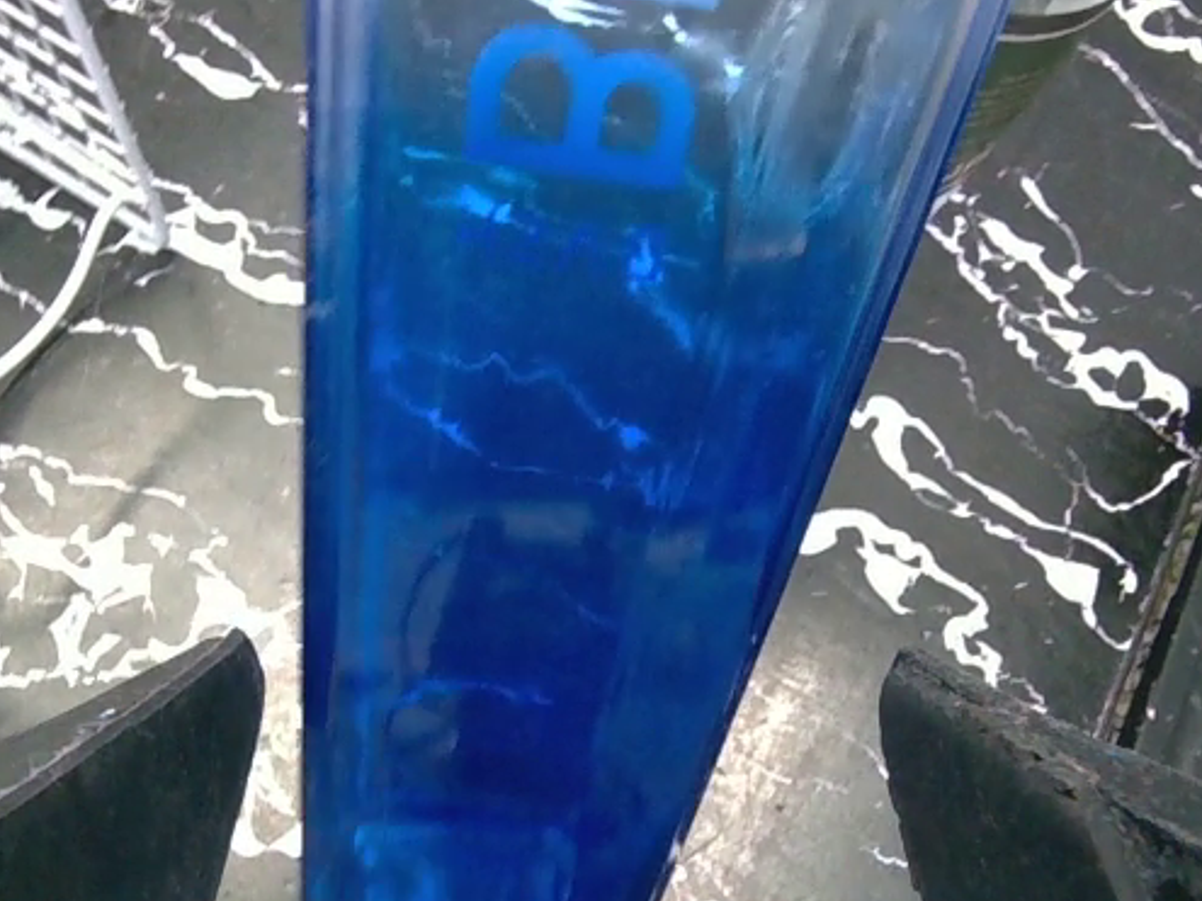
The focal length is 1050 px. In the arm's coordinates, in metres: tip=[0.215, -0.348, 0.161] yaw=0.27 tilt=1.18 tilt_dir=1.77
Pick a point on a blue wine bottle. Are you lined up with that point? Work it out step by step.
Blue wine bottle: pixel (637, 443)
Spot straight below the gripper: (561, 669)
Gap right in the picture ≈ 0.003 m
Gap up in the picture ≈ 0.018 m
Picture right, in the arm's axes = (cos(yaw), sin(yaw)) = (cos(0.27), sin(0.27)) = (0.964, 0.267)
Picture up, in the arm's axes = (-sin(yaw), cos(yaw)) = (-0.267, 0.964)
Move = gap right × picture right + gap up × picture up = 0.003 × (0.964, 0.267) + 0.018 × (-0.267, 0.964) = (-0.002, 0.018) m
New position = tip + move = (0.215, -0.348) + (-0.002, 0.018) = (0.213, -0.330) m
Distance to move = √((-0.002)² + 0.018²) = 0.018 m
Lined up (within 0.02 m)? 0.018 < 0.02, so yes
